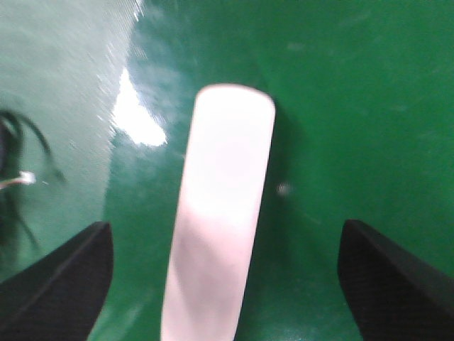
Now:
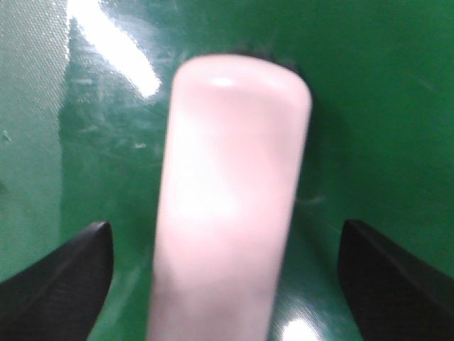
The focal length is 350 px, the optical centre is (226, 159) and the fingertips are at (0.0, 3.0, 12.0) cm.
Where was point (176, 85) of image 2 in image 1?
[197, 103]
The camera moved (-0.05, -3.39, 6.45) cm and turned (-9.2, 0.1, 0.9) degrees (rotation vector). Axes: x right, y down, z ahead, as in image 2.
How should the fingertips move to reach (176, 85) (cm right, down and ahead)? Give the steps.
Same point in image 1: (197, 103)
Lens distortion: small
With the camera's turn undone = (197, 103) rotated by (9.2, -0.1, -0.9) degrees = (194, 44)
Disparity in y = 44 - 85 = -41 px
Pixels from centre = 44 - 159 = -115 px
Depth = (focal length · move down - pixels from centre · move ahead) / disparity = (350 · (-3.39) - (-115) · 6.45) / (-41) = (-1186.5 - (-741.75)) / (-41) = -444.75 / (-41) = 10.8 cm
Right of the camera = (x - centre x) · depth / focal length = (176 - 226) · 10.8 / 350 = -1.5 cm
Down from the camera = (y - centre y) · depth / focal length = (85 - 159) · 10.8 / 350 = -2.3 cm
From the fingertips = (right, down, depth) - fingertips = (-1.5, -2.3, 10.8) - (0.0, 3.0, 12.0) = (-1.5, -5.3, -1.2) cm
Is that point where the fingertips would close? no
